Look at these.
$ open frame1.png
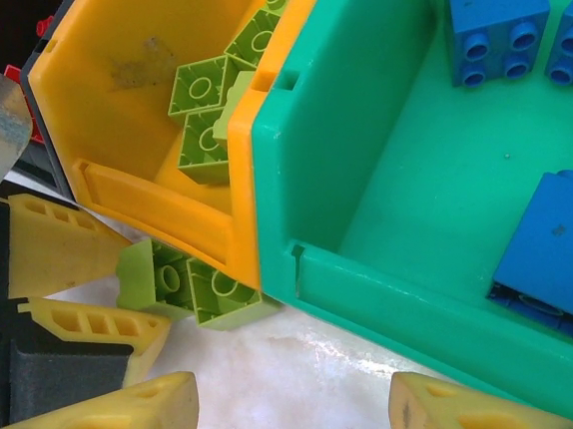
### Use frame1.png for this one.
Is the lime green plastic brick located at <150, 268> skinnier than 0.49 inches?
No

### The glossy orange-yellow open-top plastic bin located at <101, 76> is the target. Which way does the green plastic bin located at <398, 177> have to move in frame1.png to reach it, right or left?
left

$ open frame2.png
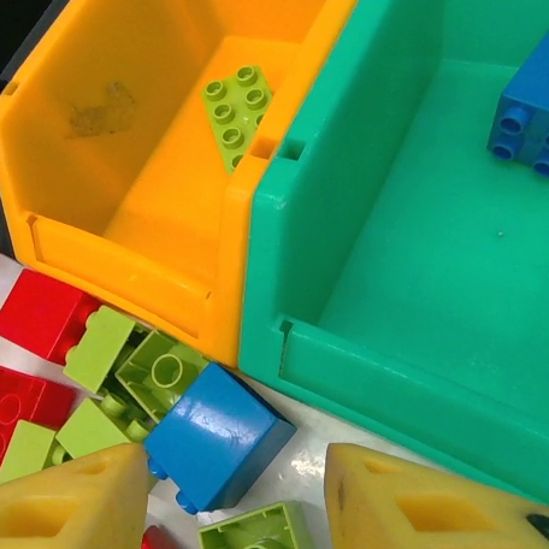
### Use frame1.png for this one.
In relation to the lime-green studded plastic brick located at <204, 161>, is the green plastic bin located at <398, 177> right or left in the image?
right

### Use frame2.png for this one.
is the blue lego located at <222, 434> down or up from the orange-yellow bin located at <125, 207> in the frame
down

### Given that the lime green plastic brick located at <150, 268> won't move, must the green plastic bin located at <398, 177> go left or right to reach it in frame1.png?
left

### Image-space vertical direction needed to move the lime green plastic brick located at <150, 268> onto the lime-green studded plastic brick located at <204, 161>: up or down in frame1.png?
up

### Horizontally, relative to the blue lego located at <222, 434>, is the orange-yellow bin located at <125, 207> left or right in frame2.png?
left

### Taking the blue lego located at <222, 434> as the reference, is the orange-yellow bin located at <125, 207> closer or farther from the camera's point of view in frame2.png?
farther

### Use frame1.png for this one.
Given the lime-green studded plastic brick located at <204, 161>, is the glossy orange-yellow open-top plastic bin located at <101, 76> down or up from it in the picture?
up

